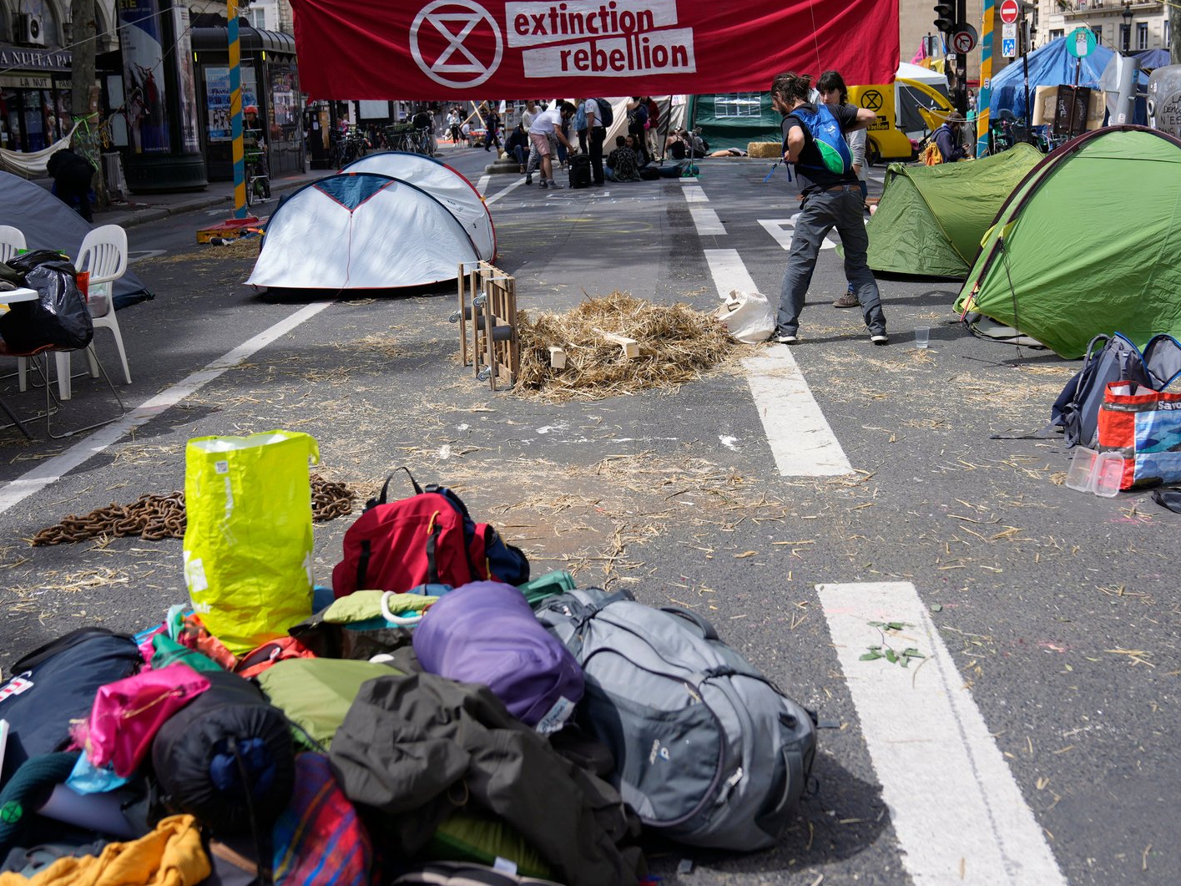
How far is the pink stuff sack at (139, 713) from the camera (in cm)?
287.9
